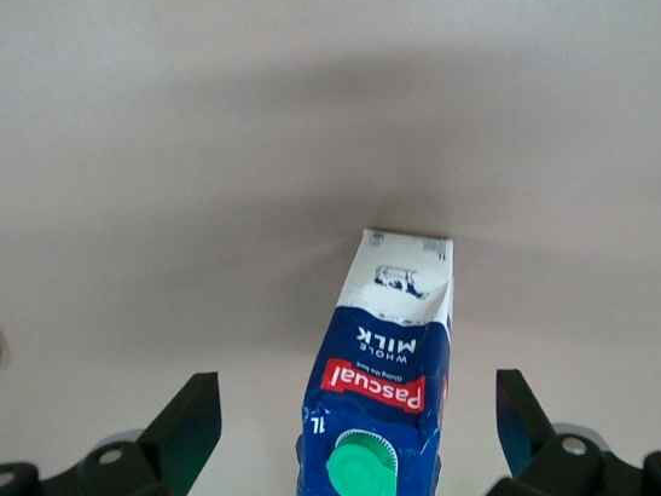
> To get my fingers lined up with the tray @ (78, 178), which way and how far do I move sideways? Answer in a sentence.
The camera can't see the tray from here.
